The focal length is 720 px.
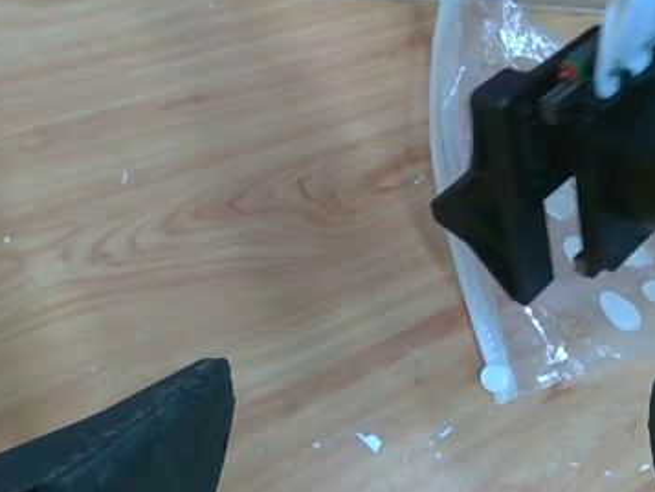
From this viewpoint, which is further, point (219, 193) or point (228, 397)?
point (219, 193)

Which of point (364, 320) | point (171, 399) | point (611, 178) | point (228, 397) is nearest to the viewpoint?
point (171, 399)

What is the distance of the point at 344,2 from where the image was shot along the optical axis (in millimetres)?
476

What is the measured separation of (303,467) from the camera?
36.2cm

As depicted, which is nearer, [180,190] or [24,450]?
[24,450]

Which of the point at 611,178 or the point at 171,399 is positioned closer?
the point at 171,399

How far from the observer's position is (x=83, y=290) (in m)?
0.38

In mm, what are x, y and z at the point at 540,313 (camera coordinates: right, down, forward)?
(124, 39, 406)

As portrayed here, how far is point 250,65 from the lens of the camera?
1.459 ft

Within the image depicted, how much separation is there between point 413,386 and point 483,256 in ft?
0.32

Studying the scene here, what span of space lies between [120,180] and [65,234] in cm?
4.0

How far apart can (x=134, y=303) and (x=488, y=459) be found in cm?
20.3

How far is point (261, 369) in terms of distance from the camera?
37.8 centimetres

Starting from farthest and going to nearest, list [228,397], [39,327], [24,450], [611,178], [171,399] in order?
[39,327] → [611,178] → [228,397] → [171,399] → [24,450]

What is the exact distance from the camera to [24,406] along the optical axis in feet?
1.16

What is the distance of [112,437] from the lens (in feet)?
0.34

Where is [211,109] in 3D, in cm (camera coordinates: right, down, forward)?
(-6.4, -7.7, 42.9)

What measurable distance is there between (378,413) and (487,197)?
14.3 cm

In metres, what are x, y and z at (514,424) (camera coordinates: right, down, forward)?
(0.105, 0.101, 0.389)

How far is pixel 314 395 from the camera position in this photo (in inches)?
14.83

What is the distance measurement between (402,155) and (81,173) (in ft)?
0.59

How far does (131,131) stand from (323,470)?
0.21m

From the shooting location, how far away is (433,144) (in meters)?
0.44
